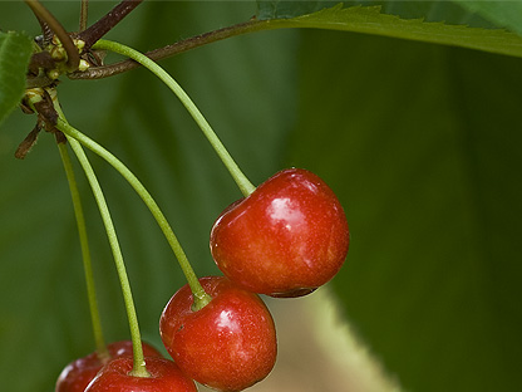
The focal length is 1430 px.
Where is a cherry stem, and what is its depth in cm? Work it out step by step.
Position in the image: (116, 256)
Endpoints: (55, 103), (148, 375)
Size in the image = sqrt((148 - 55)^2 + (375 - 103)^2) = 287 px
Actual size: about 4.5 cm
Depth = focal length * actual size / size in the image = 1430 * 4.5 / 287 = 22.4 cm
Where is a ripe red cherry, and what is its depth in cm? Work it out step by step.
Position in the image: (282, 236)
Endpoints: (217, 264), (343, 209)
Size in the image = sqrt((343 - 217)^2 + (264 - 209)^2) = 137 px
Actual size: about 2.0 cm
Depth = focal length * actual size / size in the image = 1430 * 2.0 / 137 = 20.9 cm
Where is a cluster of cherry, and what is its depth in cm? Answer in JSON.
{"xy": [208, 324], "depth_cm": 21.7}
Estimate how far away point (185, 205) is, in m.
0.317
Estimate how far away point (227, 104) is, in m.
0.317
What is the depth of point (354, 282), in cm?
32.7
